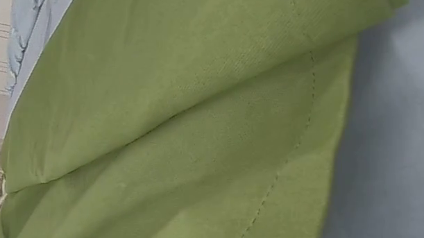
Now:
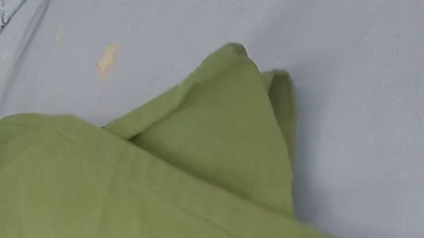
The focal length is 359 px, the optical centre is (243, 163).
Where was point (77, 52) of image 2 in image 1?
hidden
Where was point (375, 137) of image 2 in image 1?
out of view
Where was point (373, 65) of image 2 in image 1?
out of view
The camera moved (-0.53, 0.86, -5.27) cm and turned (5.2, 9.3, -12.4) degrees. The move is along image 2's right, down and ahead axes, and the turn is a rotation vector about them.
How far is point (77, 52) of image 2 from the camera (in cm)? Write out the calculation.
Same point in image 1: hidden, so can't triangulate
Estimated depth ≈ 38.3 cm
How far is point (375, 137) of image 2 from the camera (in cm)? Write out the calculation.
Same point in image 1: out of view, so can't triangulate
Estimated depth ≈ 13.3 cm
